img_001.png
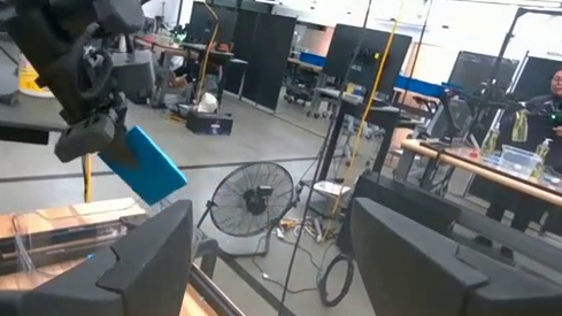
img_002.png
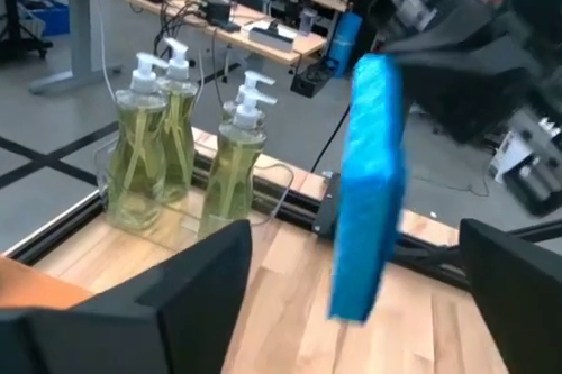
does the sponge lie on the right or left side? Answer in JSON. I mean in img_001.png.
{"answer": "left"}

